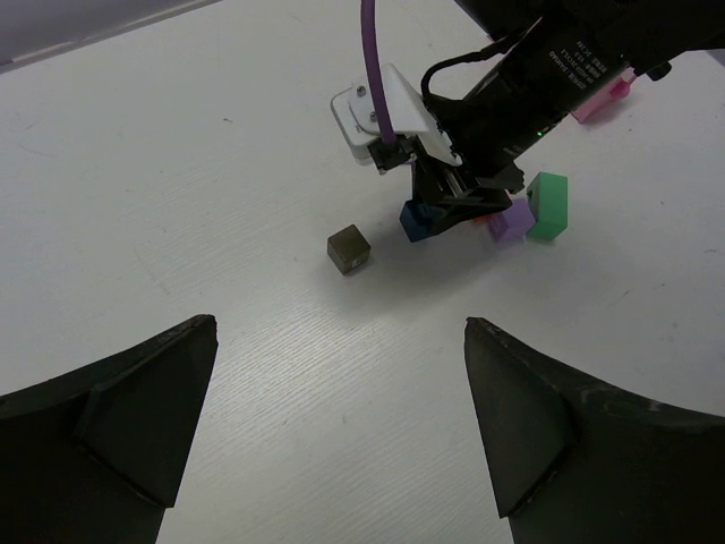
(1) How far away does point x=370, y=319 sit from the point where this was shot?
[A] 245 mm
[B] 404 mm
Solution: B
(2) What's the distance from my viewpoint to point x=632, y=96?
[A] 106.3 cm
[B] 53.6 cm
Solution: B
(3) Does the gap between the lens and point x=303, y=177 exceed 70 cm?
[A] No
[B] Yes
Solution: A
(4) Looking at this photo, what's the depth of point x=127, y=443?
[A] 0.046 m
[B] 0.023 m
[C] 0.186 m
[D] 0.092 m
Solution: D
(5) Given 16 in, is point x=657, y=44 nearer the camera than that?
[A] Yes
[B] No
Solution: A
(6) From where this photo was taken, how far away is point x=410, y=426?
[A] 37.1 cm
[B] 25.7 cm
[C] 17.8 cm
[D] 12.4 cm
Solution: A
